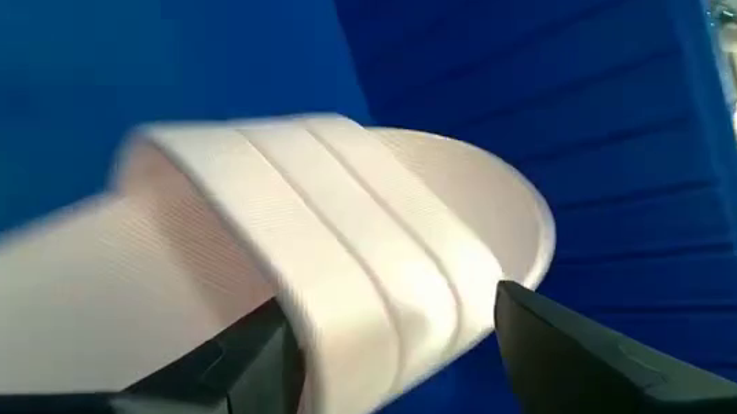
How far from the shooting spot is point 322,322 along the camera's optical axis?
0.09 metres

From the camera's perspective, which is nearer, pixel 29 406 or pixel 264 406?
pixel 29 406

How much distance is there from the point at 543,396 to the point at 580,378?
0.046 ft

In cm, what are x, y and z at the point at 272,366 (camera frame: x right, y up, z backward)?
(-1.6, -2.7, -7.4)

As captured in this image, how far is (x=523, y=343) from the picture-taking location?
8.9 centimetres

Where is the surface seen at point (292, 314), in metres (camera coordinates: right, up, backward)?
(-0.015, -0.021, -0.088)

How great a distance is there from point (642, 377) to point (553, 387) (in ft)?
0.07

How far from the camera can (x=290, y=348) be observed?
3.28 inches

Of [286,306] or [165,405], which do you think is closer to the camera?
[165,405]

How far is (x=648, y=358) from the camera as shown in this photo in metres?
0.07

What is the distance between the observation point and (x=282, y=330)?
7.9 cm

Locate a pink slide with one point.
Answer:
(330,237)

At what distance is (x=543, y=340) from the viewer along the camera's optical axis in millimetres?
81

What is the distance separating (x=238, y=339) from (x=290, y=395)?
0.02 meters

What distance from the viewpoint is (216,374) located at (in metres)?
0.06

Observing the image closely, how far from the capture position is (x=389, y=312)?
10.5 centimetres

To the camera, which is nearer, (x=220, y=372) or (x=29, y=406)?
(x=29, y=406)
